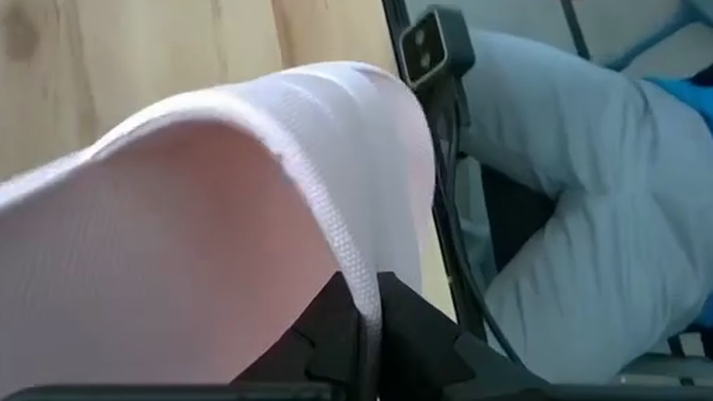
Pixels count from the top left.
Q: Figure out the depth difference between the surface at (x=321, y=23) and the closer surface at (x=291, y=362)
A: 11.4 inches
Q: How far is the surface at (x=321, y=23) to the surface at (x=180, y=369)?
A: 11.4 inches
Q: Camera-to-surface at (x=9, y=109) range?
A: 9.6 inches
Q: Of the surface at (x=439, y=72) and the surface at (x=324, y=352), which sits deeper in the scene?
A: The surface at (x=439, y=72)
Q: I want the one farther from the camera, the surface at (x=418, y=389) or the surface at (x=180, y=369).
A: The surface at (x=180, y=369)
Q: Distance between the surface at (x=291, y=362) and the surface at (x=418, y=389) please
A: 0.7 inches
